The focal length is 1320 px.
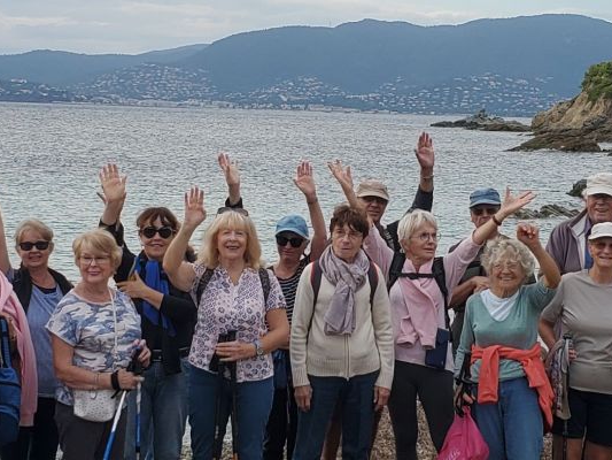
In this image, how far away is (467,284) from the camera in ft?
22.6

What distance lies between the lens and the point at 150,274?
642 centimetres

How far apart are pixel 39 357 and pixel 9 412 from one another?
1.11 ft

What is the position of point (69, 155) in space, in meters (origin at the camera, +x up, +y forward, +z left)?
(3.67, 65.73, 11.71)

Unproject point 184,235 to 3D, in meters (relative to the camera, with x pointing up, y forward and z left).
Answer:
(-0.02, 6.21, 0.57)

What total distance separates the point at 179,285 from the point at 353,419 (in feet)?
3.66

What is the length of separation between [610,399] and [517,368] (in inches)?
18.6

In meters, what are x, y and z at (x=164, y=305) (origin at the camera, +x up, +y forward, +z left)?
(-0.35, 6.22, 0.66)

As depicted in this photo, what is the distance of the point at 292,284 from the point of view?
6.64 m

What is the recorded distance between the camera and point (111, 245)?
6.06 meters

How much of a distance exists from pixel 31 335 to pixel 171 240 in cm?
80

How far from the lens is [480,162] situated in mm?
63727

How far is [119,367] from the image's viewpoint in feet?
19.9

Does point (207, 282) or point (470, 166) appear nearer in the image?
point (207, 282)

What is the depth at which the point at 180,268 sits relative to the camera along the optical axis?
6297mm

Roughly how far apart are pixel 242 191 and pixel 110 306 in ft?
126

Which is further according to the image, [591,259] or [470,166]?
[470,166]

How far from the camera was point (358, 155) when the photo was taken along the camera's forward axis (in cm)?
7783

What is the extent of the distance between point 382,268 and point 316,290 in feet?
2.25

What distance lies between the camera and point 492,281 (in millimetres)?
6375

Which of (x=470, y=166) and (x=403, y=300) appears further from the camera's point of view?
(x=470, y=166)
